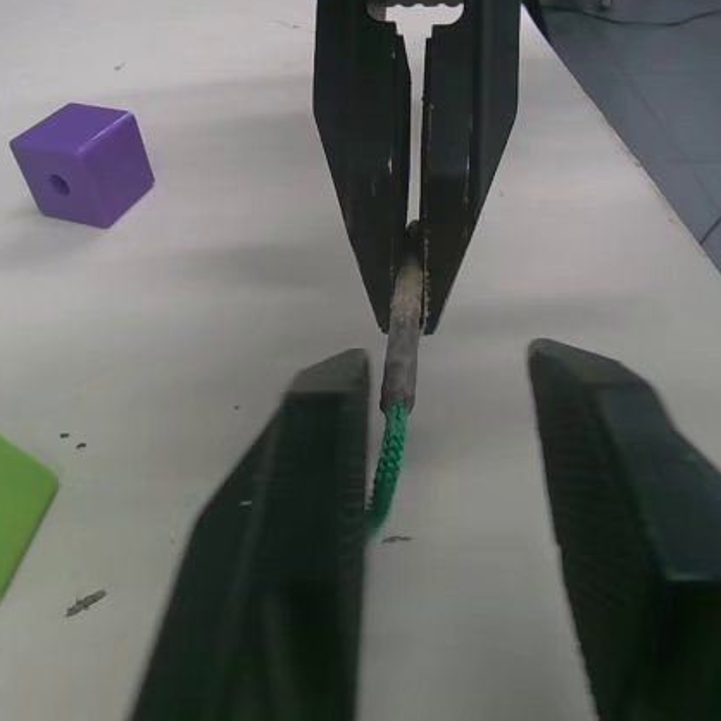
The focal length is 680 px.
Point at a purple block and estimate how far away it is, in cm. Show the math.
Location: (85, 168)
Edges: (61, 109), (113, 222)
Span in pixels = √((113 − 61)² + (222 − 109)²) = 124 px
Actual span ≈ 4.1 cm
Depth = focal length × actual span / span in pixels = 680 × 4.1 / 124 = 22.5 cm
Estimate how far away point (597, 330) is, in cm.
17.9
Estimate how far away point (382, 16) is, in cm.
13.1
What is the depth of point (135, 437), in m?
0.160
